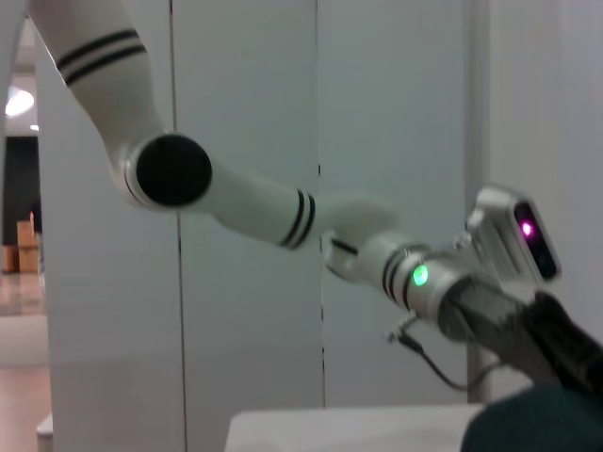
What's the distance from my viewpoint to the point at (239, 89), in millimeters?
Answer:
Close to 1607 millimeters.
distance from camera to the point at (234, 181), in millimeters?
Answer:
About 489 millimeters.
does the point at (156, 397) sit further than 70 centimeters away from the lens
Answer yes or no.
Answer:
yes
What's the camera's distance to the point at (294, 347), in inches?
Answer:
I'd estimate 68.5 inches.
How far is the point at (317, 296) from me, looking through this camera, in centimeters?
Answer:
About 171.3 centimeters.
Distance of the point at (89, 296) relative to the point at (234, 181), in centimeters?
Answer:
~133.2 centimeters
